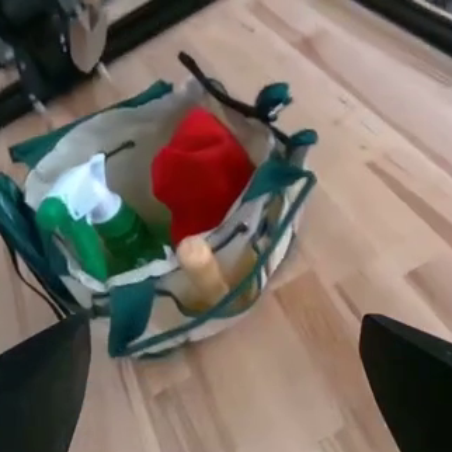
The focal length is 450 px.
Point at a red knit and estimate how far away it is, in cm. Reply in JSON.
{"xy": [202, 169], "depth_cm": 26.7}
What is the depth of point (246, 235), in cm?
26.5
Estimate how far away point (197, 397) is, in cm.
34.8
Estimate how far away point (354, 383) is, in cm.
31.4
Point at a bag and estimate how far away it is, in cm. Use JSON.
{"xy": [143, 296], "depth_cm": 26.3}
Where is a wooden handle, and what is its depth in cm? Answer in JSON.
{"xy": [197, 257], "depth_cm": 20.6}
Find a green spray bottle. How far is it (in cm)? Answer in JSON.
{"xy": [84, 211], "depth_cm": 28.3}
